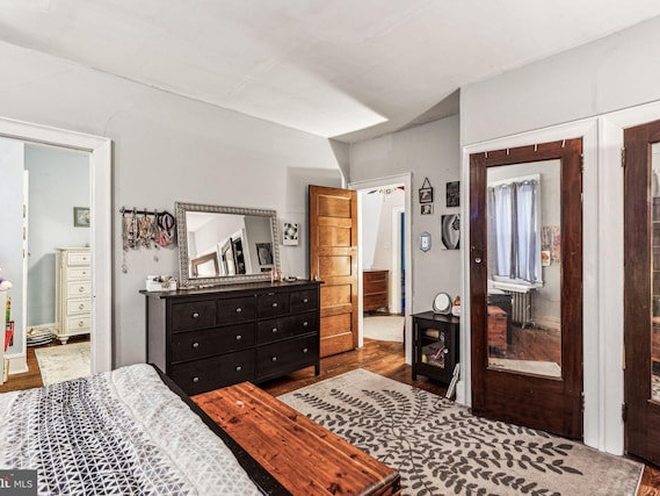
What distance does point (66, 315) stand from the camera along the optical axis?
483 centimetres

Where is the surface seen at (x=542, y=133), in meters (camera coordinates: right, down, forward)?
(1.53, -0.83, 2.58)

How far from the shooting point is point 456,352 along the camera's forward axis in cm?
327

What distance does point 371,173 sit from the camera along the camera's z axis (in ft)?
15.1

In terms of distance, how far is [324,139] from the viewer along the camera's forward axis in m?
4.56

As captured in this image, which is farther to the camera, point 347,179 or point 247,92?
point 347,179

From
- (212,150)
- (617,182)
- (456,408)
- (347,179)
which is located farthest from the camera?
(347,179)

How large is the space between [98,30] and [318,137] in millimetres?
2567

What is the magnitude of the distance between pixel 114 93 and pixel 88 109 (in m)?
0.25

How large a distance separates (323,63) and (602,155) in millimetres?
2023

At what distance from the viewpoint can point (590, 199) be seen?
7.80 ft

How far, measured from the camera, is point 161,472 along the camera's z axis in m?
0.95

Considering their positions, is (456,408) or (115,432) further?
(456,408)

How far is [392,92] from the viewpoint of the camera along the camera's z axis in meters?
3.22

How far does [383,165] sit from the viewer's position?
4.46 m

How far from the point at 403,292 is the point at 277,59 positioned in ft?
17.4

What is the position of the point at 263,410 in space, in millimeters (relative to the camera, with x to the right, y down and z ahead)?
(-311, 766, 1687)

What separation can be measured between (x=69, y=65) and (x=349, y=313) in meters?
3.66

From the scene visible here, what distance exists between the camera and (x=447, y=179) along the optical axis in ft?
12.5

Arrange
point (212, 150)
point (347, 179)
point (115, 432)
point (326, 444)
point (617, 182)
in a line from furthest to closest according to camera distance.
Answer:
point (347, 179) → point (212, 150) → point (617, 182) → point (326, 444) → point (115, 432)

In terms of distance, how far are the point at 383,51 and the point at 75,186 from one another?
4.95 m

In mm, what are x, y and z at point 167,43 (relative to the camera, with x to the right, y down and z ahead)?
(-1116, -1404, 2458)
